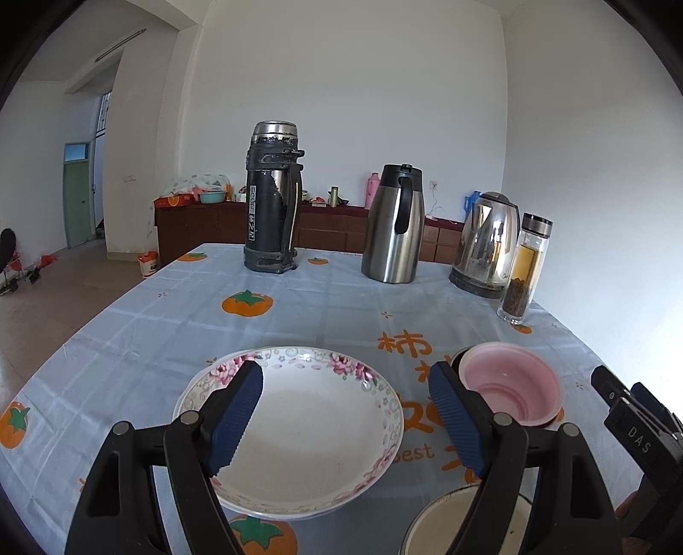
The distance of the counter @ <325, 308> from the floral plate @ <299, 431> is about 25 cm.
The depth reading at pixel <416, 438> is 21 cm.
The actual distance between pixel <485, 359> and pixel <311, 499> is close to 22 cm.
